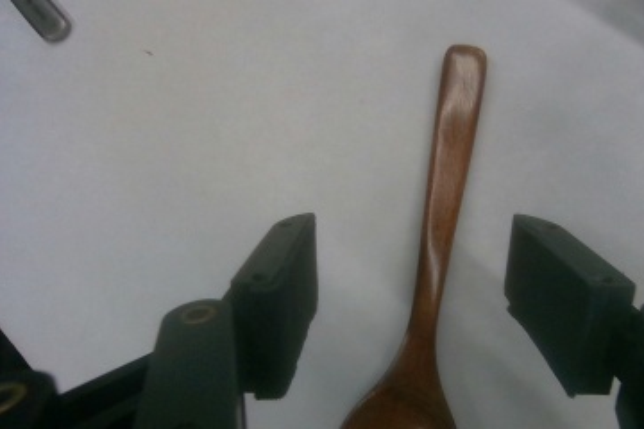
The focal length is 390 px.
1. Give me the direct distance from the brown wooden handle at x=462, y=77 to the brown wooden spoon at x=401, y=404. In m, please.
~0.112 metres
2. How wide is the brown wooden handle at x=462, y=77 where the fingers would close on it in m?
~0.012 metres
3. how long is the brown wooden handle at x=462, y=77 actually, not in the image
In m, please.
~0.102 metres
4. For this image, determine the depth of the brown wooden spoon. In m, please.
~0.116 metres
